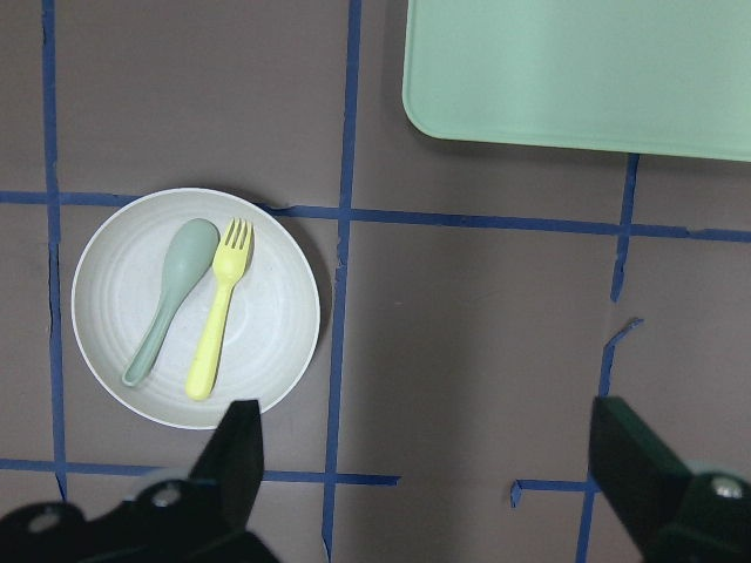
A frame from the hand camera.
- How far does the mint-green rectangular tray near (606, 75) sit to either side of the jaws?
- From here, 15.9 cm to the right.
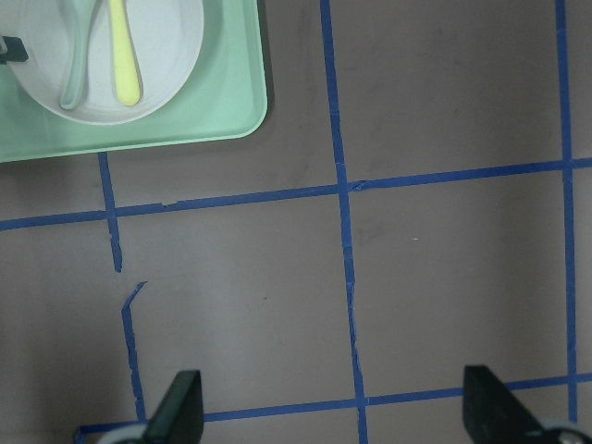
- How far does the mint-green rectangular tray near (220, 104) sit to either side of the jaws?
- From here, 9.3 cm to the left.
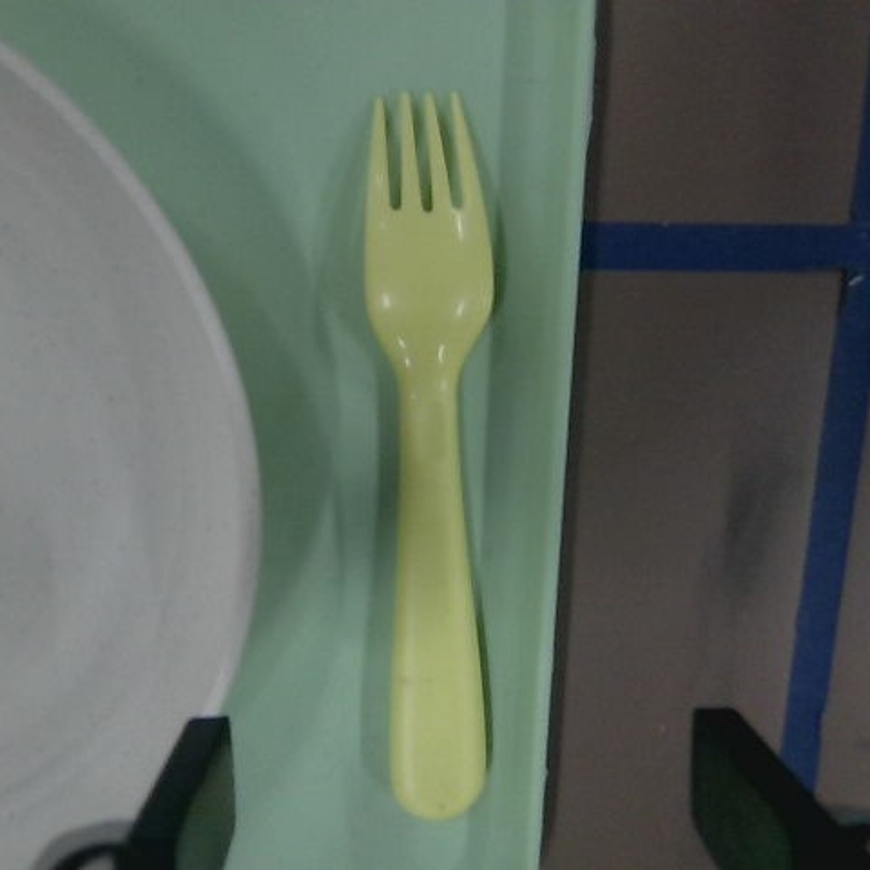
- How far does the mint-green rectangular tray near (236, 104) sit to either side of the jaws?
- From here, 4.4 cm to the left.
